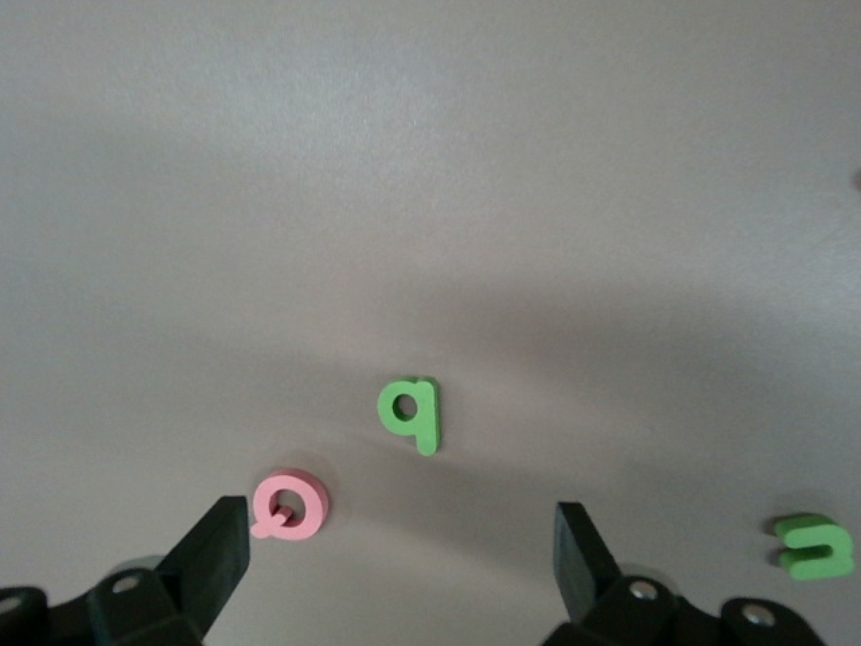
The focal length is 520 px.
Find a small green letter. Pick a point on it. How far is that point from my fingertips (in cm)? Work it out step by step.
Where the fingertips would meet: pixel (402, 525), depth: about 16.4 cm
Small green letter: pixel (423, 424), depth: about 22.0 cm
Forward = object depth - fingertip depth = 22.0 - 16.4 = 5.6 cm
Right of the fingertips: about 0.5 cm
Down from the fingertips: about -2.2 cm
Straight-line distance = sqrt(forward^2 + right^2 + down^2) = sqrt(5.6^2 + 0.5^2 + (-2.2)^2) = 6.0 cm
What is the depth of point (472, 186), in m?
0.206
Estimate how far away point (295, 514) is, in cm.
24.0
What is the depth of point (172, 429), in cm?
24.2
